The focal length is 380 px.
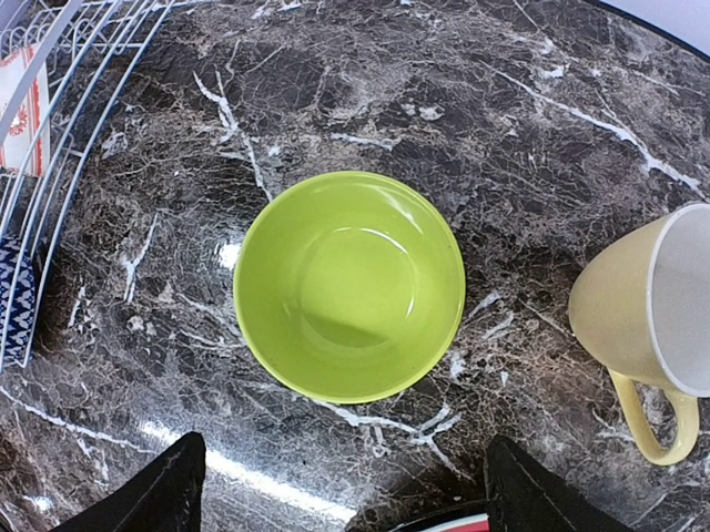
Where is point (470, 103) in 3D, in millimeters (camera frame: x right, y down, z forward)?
(86, -111, 234)

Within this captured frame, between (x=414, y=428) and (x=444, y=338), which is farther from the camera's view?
(x=414, y=428)

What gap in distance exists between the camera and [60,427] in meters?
0.252

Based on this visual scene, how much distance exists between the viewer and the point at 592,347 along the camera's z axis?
0.172 metres

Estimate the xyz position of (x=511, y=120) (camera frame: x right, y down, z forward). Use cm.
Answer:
(11.4, -9.9, 22.8)

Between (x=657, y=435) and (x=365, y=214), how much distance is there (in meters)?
0.255

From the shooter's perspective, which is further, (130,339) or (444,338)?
(130,339)

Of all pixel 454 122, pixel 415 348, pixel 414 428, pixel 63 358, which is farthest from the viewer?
pixel 63 358

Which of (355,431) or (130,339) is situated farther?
(130,339)

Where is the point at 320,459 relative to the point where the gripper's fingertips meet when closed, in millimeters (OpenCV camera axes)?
(-16, 70, 126)

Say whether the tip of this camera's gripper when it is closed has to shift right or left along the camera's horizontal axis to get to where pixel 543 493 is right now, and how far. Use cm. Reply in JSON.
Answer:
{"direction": "right", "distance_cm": 4.1}

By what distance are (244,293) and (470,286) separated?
13.0 centimetres

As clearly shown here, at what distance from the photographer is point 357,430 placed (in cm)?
21.9

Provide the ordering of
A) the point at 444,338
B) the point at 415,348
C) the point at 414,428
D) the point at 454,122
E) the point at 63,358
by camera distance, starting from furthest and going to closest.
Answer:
the point at 63,358, the point at 454,122, the point at 414,428, the point at 415,348, the point at 444,338

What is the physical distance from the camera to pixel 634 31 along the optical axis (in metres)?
0.221

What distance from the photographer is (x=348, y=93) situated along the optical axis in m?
0.247

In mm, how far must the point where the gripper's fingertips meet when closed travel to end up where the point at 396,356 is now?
108

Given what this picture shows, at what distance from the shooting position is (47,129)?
0.966 feet

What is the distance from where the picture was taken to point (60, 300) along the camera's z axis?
26.5 centimetres

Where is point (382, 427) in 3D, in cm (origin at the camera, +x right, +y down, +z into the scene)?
(2.3, 9.8, 21.7)

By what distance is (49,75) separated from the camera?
1.023ft

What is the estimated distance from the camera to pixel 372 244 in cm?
21.7

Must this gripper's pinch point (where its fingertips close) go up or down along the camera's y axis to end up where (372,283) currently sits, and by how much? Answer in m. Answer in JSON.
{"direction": "up", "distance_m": 0.043}

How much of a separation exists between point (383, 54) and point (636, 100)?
0.203 metres

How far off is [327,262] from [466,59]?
0.586ft

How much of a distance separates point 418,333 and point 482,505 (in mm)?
107

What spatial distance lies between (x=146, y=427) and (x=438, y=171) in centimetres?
27.4
